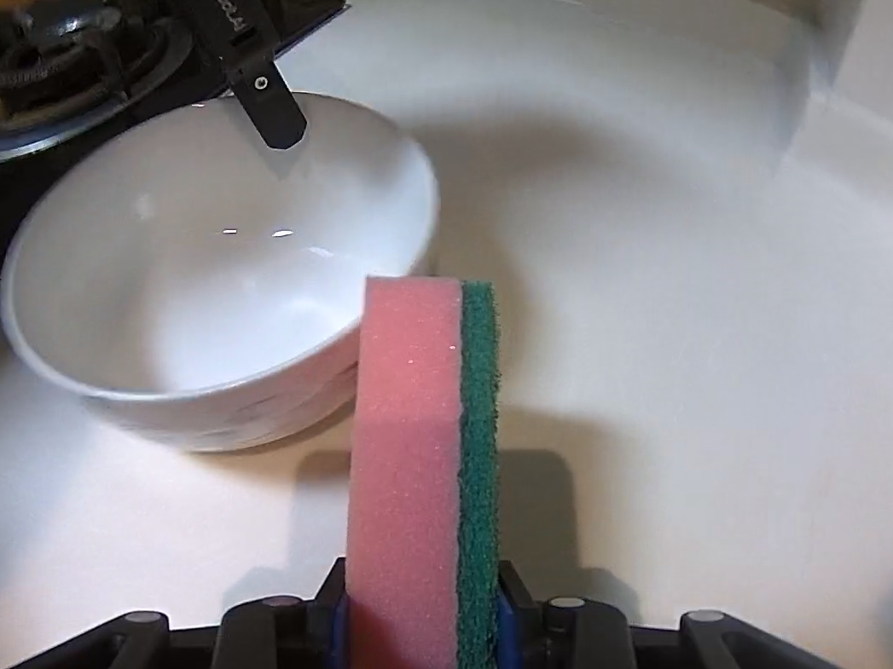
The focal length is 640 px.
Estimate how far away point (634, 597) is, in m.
0.255
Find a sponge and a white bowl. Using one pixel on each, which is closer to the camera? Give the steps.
Sponge: at (424, 441), depth ≈ 13.4 cm
White bowl: at (211, 337), depth ≈ 27.8 cm
Comparison: 13.4 < 27.8
Closer to the camera: sponge
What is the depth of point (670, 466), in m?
0.286
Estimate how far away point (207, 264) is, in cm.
28.4
